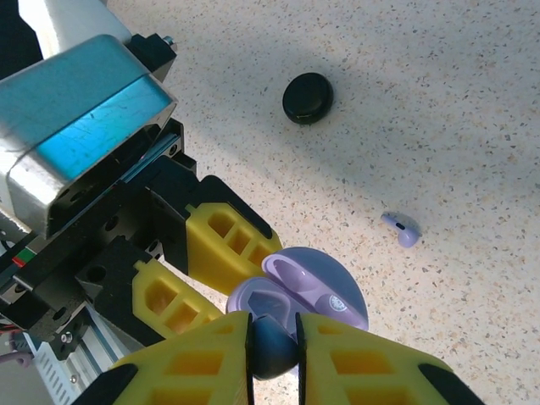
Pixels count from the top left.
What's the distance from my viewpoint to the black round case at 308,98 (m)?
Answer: 0.305
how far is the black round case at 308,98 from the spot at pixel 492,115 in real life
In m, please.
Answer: 0.147
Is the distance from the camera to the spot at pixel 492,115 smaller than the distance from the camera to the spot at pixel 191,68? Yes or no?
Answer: Yes.
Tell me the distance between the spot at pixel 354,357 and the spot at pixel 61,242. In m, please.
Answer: 0.100
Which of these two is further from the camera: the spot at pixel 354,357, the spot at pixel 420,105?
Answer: spot at pixel 420,105
